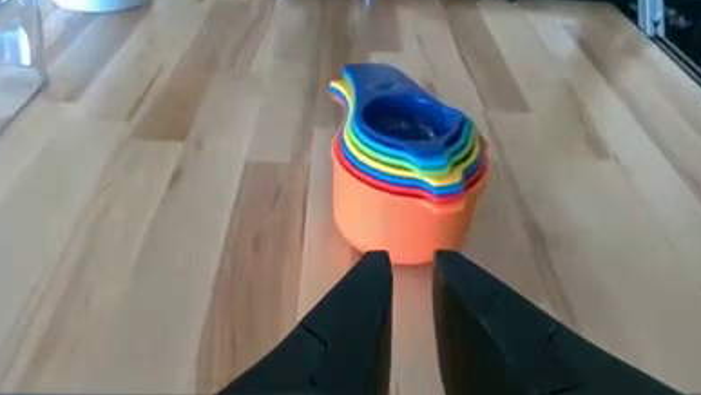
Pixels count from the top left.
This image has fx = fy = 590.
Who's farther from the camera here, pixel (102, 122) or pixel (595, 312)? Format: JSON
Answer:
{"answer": "pixel (102, 122)"}
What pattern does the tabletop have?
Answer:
Wood grain in light and darker brown planks.
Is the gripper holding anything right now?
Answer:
No, the gripper's fingers look empty.
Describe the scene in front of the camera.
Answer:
A nested stack of colorful plastic measuring cups sits on a wooden surface, with an orange cup on the outside and a dark blue one on top. Two dark gripper fingers point toward it from the bottom of the view. Parts of a clear object and a whitish object show at the upper left, and something dark with a metallic edge is at the upper right.
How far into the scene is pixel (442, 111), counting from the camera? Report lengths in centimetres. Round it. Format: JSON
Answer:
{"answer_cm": 32}
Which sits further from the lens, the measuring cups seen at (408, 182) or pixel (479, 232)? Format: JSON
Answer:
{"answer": "pixel (479, 232)"}
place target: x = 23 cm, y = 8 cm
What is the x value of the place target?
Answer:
The x value of the place target is 23 cm.
